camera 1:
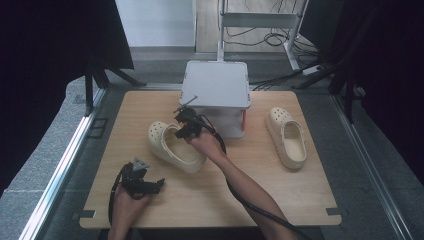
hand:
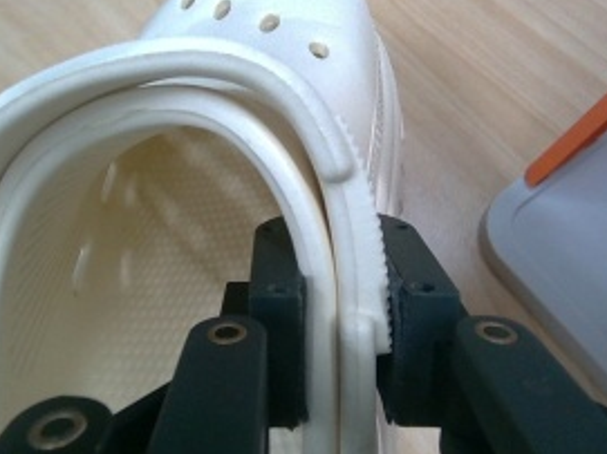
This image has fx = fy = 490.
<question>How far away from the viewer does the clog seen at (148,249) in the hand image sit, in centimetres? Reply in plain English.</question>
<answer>The distance between the lens and the clog seen at (148,249) in the hand image is 17.2 centimeters.</answer>
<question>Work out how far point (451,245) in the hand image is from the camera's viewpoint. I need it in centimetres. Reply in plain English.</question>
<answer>Point (451,245) in the hand image appears at a camera distance of 20.7 centimeters.</answer>
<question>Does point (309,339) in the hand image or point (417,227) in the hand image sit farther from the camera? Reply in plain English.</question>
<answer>Comparing how far point (309,339) in the hand image and point (417,227) in the hand image are from the camera, the farther is point (417,227) in the hand image.</answer>
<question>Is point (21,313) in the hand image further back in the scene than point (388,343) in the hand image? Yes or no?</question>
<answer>yes</answer>
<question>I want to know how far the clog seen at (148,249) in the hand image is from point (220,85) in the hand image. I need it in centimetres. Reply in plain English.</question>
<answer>As the crow flies, the clog seen at (148,249) in the hand image to point (220,85) in the hand image is 9.6 centimeters.</answer>
